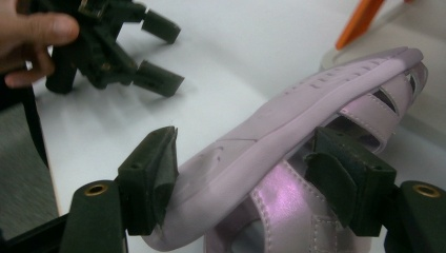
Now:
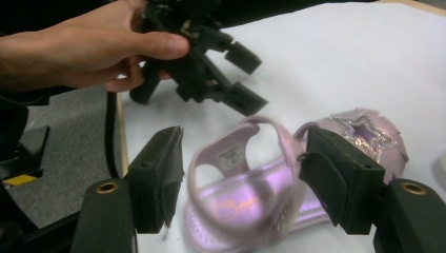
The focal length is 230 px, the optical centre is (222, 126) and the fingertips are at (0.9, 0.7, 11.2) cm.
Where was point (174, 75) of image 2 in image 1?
[73, 61]
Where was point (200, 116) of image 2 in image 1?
[123, 101]
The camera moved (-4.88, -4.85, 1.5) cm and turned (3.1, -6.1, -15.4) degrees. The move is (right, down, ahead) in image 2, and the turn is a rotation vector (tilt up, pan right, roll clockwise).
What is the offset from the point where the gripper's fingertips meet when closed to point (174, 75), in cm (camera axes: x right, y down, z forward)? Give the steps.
Match in image 1: (73, 61)
Lens distortion: small
Corrected for the turn = (73, 61) rotated by (-3.1, 6.1, 15.4) degrees = (126, 46)
Parallax in x = 126 - 174 = -48 px
Pixels from centre = 126 - 222 = -96 px
Depth = (focal length * move right - pixels from centre * move ahead) / parallax = (230 * (-4.88) - (-96) * 1.5) / (-48) = (-1122.4 - (-144)) / (-48) = -978.4 / (-48) = 20.4 cm
Right of the camera = (x - centre x) * depth / focal length = (174 - 222) * 20.4 / 230 = -4.3 cm
Down from the camera = (y - centre y) * depth / focal length = (75 - 126) * 20.4 / 230 = -4.5 cm
Offset = (right, down, depth) - fingertips = (-4.3, -4.5, 20.4) - (0.9, 0.7, 11.2) = (-5.2, -5.2, 9.2) cm
Between the fingers? no
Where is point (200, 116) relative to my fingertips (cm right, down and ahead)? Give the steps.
Match in image 1: (123, 101)
Lens distortion: small
Corrected for the turn = (123, 101) rotated by (-3.1, 6.1, 15.4) degrees = (159, 93)
Parallax in x = 159 - 200 = -41 px
Pixels from centre = 159 - 222 = -63 px
Depth = (focal length * move right - pixels from centre * move ahead) / parallax = (230 * (-4.88) - (-63) * 1.5) / (-41) = (-1122.4 - (-94.5)) / (-41) = -1027.9 / (-41) = 25.1 cm
Right of the camera = (x - centre x) * depth / focal length = (200 - 222) * 25.1 / 230 = -2.4 cm
Down from the camera = (y - centre y) * depth / focal length = (116 - 126) * 25.1 / 230 = -1.1 cm
Offset = (right, down, depth) - fingertips = (-2.4, -1.1, 25.1) - (0.9, 0.7, 11.2) = (-3.3, -1.8, 13.9) cm
Between the fingers? no
